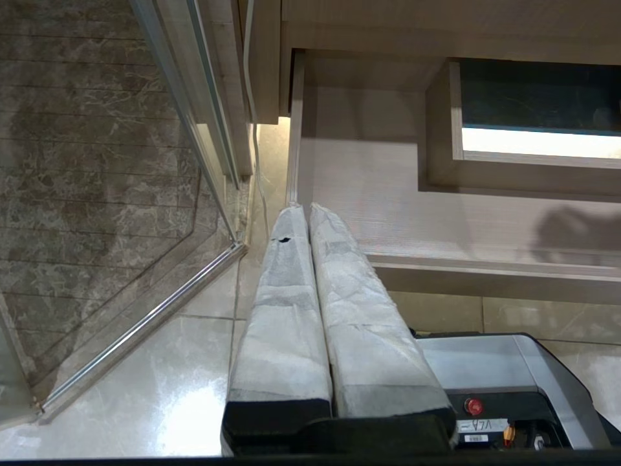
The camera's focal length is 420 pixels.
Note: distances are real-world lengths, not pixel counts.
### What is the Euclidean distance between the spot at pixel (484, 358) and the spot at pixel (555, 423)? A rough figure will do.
about 0.13 meters

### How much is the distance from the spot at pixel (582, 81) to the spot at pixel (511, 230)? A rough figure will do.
about 0.37 meters

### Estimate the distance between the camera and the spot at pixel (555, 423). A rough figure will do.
about 0.67 meters

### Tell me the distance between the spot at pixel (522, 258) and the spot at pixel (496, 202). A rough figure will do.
about 0.11 meters

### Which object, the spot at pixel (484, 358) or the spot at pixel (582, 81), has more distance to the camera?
the spot at pixel (582, 81)

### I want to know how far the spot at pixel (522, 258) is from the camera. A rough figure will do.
about 0.78 meters

